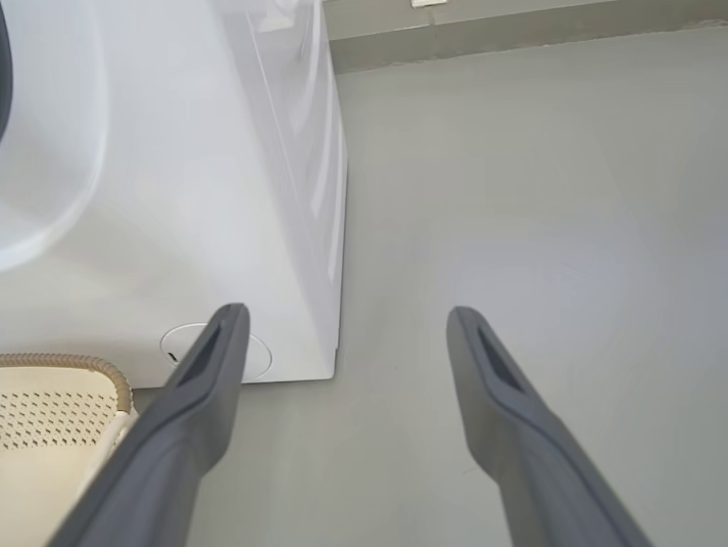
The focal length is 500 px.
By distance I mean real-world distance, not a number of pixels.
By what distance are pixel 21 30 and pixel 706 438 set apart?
596mm

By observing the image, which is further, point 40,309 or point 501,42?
point 501,42

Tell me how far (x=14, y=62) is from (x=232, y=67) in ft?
0.46

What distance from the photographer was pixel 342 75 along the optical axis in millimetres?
975

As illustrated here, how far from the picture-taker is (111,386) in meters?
0.42

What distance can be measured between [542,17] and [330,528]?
89.5 centimetres

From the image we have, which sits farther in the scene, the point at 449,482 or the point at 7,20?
the point at 449,482

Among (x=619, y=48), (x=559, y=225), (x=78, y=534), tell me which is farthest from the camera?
(x=619, y=48)

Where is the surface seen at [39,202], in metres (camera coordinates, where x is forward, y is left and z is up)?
(0.358, 0.246, 0.053)

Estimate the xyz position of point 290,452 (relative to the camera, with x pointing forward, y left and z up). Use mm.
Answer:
(494, 72, -172)

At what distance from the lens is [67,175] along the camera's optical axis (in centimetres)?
33.7

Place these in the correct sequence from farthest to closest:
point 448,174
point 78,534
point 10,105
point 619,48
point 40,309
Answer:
point 619,48, point 448,174, point 40,309, point 10,105, point 78,534

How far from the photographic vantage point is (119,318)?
437 mm

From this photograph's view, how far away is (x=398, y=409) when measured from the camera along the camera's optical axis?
1.664 feet

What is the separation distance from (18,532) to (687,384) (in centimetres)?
65.6

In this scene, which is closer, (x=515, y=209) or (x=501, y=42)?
(x=515, y=209)

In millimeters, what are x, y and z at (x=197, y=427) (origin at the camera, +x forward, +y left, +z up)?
(68, 23, -21)

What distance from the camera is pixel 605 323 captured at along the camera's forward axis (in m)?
0.54

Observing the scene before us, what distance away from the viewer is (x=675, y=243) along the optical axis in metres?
0.59

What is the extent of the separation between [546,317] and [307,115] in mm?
329

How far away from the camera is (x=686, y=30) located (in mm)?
907

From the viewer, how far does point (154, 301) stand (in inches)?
16.50

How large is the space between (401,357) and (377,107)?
1.679 feet
